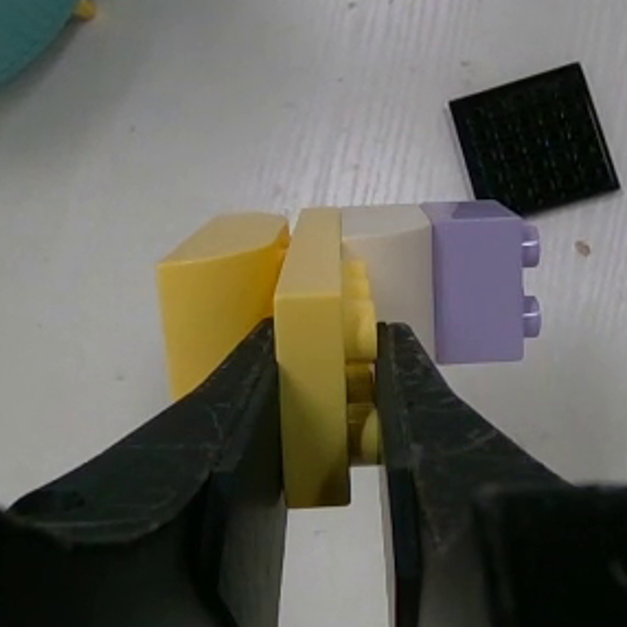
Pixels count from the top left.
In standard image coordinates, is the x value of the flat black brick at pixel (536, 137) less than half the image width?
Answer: No
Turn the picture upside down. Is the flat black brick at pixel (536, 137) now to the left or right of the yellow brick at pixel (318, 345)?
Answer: Left
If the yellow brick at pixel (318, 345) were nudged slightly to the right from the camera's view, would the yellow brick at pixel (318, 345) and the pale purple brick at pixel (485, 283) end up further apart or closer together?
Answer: Closer together
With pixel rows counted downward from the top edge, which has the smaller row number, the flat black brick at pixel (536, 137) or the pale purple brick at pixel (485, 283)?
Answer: The flat black brick
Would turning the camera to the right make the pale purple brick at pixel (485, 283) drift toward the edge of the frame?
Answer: No
